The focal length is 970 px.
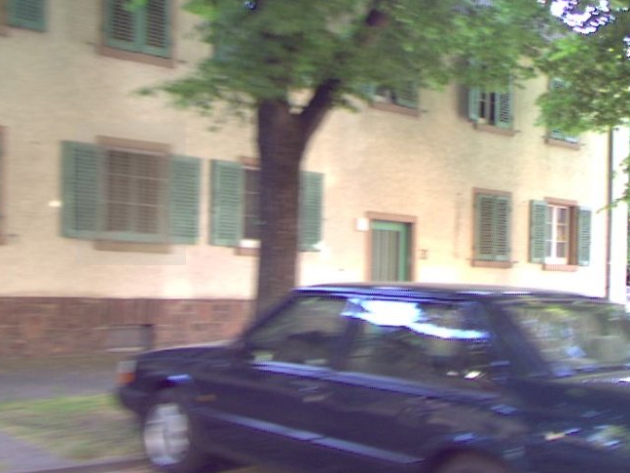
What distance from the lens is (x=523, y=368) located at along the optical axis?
183 inches

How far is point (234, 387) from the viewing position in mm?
6185

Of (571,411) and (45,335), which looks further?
(45,335)

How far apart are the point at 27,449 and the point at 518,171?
15851mm

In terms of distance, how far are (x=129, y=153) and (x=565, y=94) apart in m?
7.25

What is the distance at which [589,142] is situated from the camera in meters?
23.0

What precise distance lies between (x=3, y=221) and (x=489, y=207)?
34.8ft

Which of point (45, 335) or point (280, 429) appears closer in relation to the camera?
point (280, 429)

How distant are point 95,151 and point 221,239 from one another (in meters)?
2.59

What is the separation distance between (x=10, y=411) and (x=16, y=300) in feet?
17.2

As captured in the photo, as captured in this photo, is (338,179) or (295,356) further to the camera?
(338,179)

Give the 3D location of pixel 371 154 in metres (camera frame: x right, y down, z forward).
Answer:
(1.04, -1.46, 18.20)

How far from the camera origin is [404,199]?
18.8 metres

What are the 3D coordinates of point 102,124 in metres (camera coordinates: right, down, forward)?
(-3.17, -1.60, 14.46)

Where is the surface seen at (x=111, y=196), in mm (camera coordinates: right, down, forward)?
(-3164, -591, 14984)

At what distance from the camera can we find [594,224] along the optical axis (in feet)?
75.8

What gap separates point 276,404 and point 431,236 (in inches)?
541

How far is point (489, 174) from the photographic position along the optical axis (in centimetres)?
2054

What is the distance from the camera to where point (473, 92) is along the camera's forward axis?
781 inches

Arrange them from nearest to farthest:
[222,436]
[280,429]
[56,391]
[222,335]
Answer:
[280,429] < [222,436] < [222,335] < [56,391]

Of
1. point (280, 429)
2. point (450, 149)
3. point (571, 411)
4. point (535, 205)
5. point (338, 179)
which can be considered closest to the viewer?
point (571, 411)

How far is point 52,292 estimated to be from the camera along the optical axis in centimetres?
1382

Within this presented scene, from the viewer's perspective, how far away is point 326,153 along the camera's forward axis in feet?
57.3
